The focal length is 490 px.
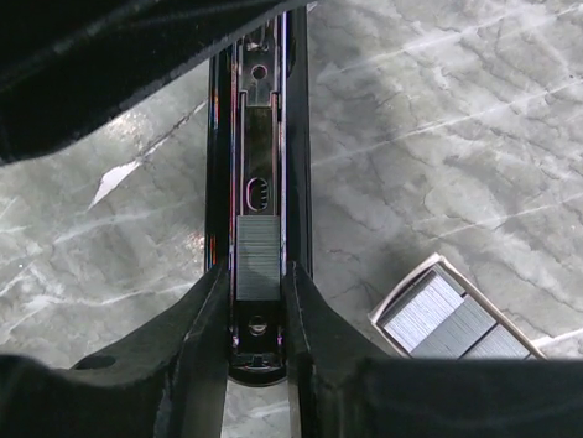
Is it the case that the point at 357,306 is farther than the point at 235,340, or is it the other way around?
the point at 357,306

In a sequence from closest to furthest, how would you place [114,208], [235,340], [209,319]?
1. [209,319]
2. [235,340]
3. [114,208]

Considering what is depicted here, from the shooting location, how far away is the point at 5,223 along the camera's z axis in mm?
187

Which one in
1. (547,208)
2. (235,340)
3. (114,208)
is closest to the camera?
(235,340)

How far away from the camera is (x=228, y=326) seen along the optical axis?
0.455 feet

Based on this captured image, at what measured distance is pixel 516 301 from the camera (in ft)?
0.517

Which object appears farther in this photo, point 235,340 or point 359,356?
point 235,340

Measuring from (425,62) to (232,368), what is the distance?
11.6 cm

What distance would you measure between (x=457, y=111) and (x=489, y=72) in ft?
0.055

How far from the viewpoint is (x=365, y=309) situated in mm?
165

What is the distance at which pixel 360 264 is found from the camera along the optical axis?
165 mm

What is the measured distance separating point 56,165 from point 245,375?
113 mm

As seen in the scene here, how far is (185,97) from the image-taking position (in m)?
0.178

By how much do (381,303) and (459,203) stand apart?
4.3 centimetres

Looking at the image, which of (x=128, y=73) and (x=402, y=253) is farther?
(x=402, y=253)

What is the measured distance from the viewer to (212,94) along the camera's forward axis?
151mm

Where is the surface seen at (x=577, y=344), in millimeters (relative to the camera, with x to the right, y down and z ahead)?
(89, 39, 155)

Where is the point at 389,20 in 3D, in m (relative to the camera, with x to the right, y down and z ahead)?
(0.034, -0.068, 0.167)

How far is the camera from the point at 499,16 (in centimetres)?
16.2

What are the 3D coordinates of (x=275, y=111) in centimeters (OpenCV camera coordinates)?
(-0.5, -3.1, 14.2)

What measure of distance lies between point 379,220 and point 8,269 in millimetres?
143

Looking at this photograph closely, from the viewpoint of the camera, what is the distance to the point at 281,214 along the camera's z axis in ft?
0.453

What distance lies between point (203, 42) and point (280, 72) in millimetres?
70
